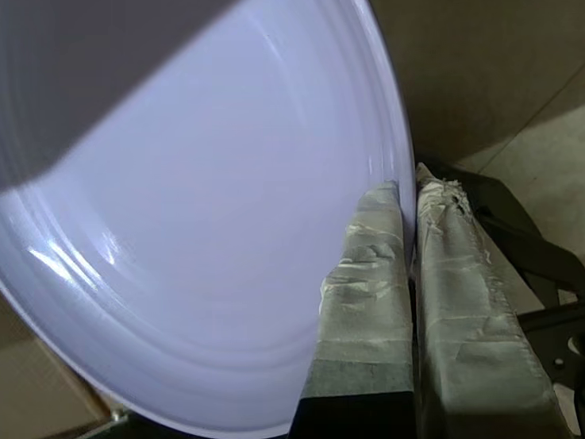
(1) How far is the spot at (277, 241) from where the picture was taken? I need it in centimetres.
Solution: The camera is 18.4 cm from the spot at (277, 241).
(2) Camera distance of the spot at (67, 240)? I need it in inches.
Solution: It's roughly 8.7 in from the lens.
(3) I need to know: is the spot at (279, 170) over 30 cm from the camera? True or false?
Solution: false
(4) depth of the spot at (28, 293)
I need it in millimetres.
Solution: It's roughly 219 mm from the lens.
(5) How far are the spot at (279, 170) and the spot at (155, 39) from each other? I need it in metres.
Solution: The distance is about 0.059 m.
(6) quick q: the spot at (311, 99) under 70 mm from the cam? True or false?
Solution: false
